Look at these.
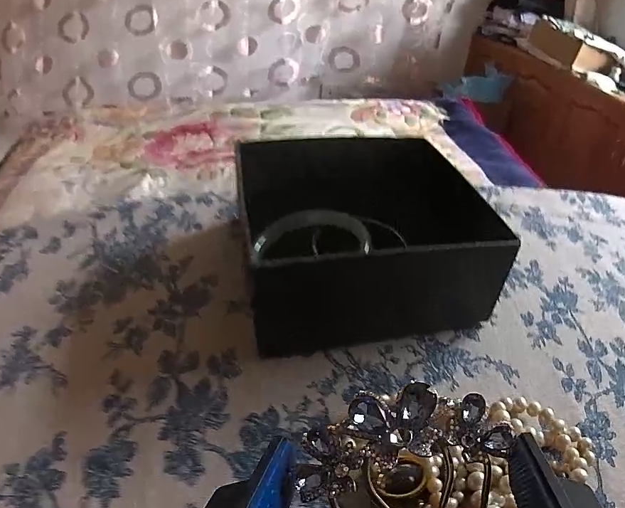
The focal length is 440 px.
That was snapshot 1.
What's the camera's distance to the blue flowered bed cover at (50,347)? around 208 mm
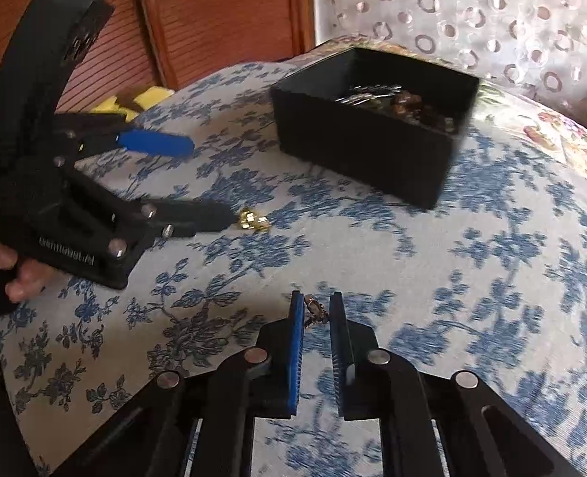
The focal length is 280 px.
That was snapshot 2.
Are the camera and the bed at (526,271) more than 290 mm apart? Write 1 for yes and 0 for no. 0
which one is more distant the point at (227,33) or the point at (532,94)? the point at (532,94)
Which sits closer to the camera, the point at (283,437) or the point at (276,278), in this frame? the point at (283,437)
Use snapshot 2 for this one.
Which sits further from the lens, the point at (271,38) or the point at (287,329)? the point at (271,38)
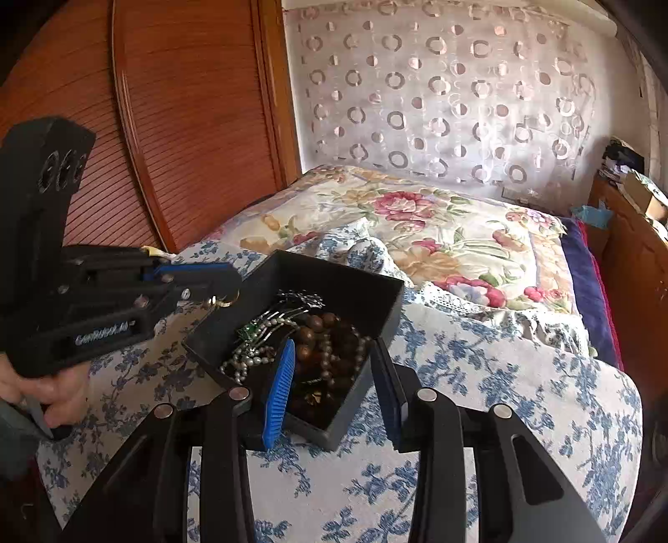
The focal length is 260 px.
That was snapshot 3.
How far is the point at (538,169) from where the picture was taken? around 1262 mm
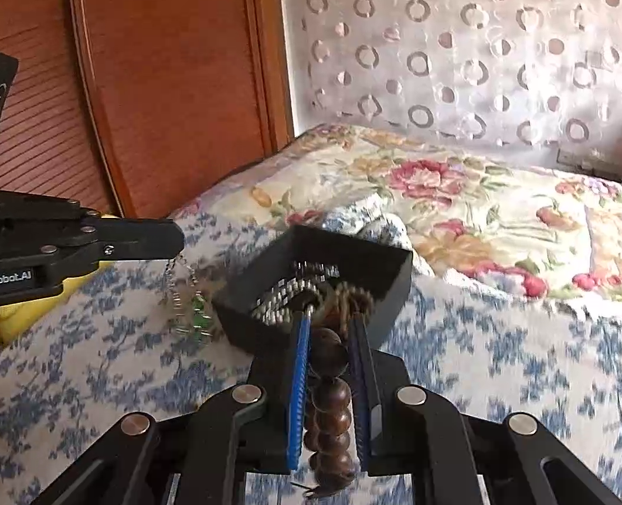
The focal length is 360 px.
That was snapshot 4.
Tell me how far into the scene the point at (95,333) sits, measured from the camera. around 342 mm
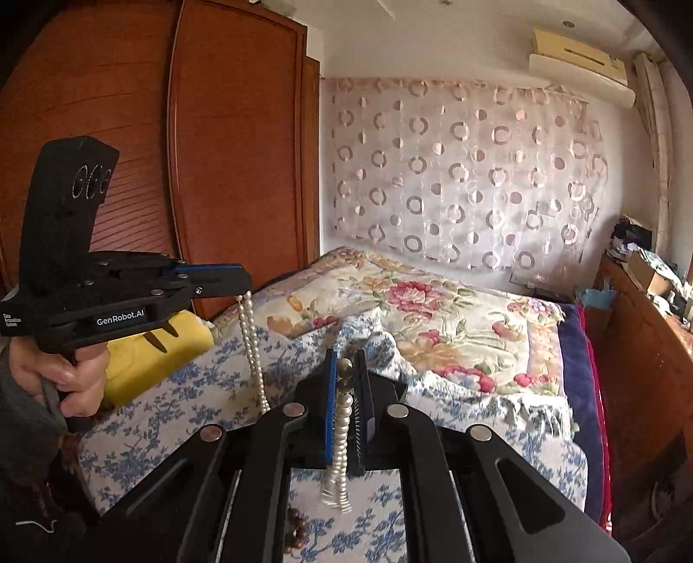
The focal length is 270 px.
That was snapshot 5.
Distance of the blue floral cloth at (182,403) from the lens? around 348 mm
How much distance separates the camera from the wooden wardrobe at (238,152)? around 947 mm
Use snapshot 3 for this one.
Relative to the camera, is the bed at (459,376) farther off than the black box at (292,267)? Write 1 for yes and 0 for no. 0
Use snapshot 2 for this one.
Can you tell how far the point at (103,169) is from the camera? around 250 mm
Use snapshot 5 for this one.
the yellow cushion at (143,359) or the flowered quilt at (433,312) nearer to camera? the yellow cushion
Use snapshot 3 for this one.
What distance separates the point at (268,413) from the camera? around 75 mm
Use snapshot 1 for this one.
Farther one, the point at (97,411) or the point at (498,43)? the point at (498,43)
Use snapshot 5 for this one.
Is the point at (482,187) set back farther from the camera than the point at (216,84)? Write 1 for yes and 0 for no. 1
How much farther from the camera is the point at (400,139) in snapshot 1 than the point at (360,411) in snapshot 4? 210 mm
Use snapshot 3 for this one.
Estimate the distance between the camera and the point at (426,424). around 68 mm
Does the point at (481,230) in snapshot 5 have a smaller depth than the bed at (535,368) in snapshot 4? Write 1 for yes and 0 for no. 0
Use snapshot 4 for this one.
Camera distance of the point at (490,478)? around 61 mm
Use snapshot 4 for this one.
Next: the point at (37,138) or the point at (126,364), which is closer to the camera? the point at (126,364)
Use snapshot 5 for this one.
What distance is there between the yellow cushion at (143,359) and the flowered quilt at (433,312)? around 1086 mm
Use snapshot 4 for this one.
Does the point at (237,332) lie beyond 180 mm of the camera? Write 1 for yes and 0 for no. 1
